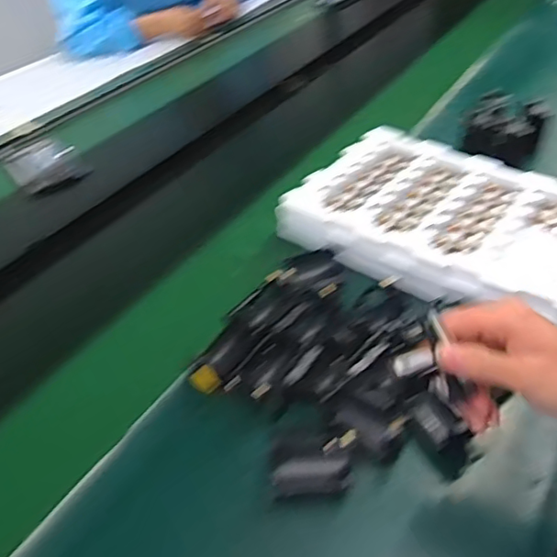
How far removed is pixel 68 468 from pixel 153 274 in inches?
12.39

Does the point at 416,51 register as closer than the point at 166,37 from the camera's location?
No

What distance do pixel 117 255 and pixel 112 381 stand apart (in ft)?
0.650

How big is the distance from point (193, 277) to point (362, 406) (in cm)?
35.1

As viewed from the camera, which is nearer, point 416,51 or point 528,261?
point 528,261

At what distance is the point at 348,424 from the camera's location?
20.73 inches

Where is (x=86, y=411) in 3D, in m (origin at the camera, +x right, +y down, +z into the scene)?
(-0.240, 0.166, 0.771)

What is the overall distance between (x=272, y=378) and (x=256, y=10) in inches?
50.64

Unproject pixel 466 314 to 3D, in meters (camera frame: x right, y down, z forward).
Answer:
(0.134, 0.025, 0.406)

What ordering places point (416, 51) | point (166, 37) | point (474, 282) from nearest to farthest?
point (474, 282)
point (166, 37)
point (416, 51)

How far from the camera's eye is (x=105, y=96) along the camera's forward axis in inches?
45.74

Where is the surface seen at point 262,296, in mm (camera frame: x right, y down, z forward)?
(-16, 19, 635)

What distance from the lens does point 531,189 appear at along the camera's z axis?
2.360ft

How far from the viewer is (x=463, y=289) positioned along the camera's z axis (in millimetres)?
609

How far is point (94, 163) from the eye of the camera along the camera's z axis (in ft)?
3.290

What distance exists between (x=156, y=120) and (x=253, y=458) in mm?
806

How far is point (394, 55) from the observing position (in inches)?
75.24

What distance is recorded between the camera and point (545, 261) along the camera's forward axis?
1.999 feet

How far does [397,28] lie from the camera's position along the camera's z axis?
1868mm

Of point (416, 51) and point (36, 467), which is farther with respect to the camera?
point (416, 51)

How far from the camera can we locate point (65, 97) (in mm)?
1224

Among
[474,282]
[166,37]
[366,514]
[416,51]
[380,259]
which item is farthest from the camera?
[416,51]

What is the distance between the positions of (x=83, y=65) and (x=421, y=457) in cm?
115.2
